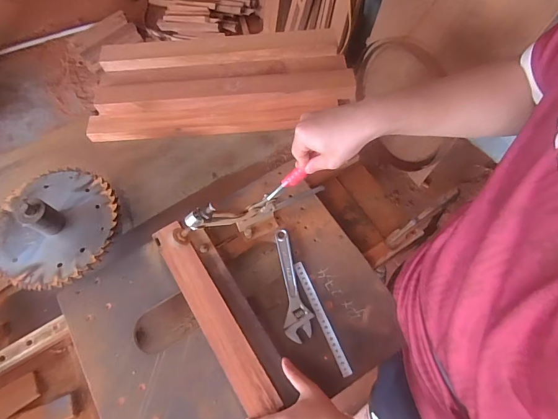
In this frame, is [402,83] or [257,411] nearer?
[257,411]

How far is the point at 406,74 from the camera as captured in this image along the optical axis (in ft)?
4.531

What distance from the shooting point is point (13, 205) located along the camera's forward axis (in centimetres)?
71.7

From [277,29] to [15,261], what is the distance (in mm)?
1675

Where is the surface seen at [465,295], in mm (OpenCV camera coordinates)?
(196, 91, 381)

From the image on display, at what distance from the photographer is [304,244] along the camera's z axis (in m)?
0.676

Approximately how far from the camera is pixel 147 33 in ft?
7.149

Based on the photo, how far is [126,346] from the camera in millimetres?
621

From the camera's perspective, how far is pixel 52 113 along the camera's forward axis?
1.977m

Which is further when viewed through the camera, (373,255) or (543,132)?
(373,255)

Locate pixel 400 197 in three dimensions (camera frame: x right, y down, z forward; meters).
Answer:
(0.551, -0.055, 1.654)

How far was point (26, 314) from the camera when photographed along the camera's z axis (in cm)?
71.3

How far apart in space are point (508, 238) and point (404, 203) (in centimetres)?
138.3

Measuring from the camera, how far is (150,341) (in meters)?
0.674

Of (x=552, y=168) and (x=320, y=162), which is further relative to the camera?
(x=320, y=162)

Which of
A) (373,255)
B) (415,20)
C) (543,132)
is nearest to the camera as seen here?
(543,132)

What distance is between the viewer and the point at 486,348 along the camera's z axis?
0.339m

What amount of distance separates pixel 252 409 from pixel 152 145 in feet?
1.974

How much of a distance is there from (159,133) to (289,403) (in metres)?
0.628

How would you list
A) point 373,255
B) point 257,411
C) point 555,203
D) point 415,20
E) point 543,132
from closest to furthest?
point 555,203
point 543,132
point 257,411
point 373,255
point 415,20

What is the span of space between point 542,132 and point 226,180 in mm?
600

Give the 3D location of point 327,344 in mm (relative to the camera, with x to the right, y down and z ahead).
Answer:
(81, 224, 605)

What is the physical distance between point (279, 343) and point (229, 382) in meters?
0.098
